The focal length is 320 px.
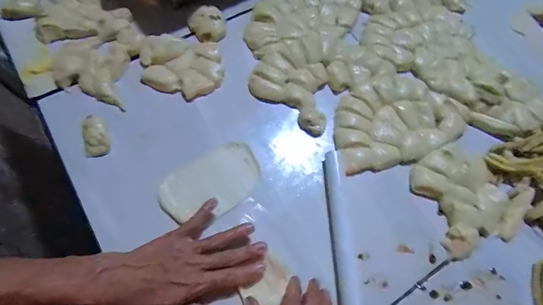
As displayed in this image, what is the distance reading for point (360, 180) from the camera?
1.480 feet

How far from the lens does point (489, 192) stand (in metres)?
0.441

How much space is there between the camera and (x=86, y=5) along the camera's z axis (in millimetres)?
529

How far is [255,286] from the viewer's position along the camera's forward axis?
387 mm

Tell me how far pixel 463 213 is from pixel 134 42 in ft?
1.793

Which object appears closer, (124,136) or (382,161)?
(382,161)

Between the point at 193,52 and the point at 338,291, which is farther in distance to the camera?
the point at 193,52

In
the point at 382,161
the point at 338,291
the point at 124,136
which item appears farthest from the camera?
the point at 124,136

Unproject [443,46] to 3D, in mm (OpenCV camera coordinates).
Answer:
(290, -180, 541)

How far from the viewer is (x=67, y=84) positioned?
18.85 inches

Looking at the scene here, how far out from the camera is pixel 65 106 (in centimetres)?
48.2

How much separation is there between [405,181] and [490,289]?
6.49 inches

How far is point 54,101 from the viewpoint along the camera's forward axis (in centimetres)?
48.0

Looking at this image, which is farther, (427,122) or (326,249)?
(427,122)

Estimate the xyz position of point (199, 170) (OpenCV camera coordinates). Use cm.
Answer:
(-10.0, 2.5, 44.5)

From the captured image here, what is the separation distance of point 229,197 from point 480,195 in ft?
1.126

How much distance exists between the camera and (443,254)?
1.371ft

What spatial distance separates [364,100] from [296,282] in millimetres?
287

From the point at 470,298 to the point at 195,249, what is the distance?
0.344m

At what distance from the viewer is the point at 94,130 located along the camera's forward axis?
1.432ft

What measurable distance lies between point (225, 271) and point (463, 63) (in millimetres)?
493

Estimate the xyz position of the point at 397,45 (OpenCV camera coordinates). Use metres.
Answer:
(0.208, -0.177, 0.530)

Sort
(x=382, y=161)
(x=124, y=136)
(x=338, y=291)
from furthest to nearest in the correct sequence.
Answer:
1. (x=124, y=136)
2. (x=382, y=161)
3. (x=338, y=291)
